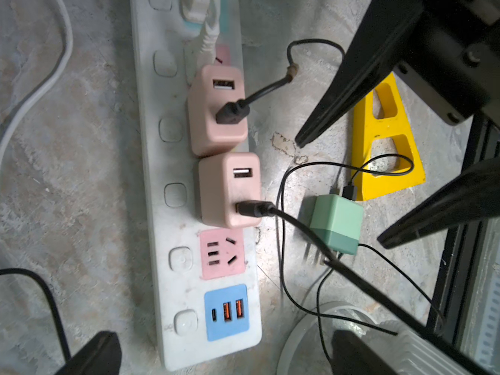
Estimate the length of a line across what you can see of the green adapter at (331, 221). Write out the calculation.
Actual size ≈ 4.9 cm
Edge pixels: (311, 214), (360, 231)
Size in pixels = √((360 - 311)² + (231 - 214)²) = 52 px
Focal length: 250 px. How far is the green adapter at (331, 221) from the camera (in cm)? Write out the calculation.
Distance = focal length · actual size / size in pixels = 250 · 4.9 / 52 = 23.6 cm
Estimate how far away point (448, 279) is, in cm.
31.1
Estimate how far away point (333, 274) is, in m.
0.26
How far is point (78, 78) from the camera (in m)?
0.18
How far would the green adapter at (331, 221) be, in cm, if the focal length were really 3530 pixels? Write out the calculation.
Distance = focal length · actual size / size in pixels = 3530 · 4.9 / 52 = 332.6 cm
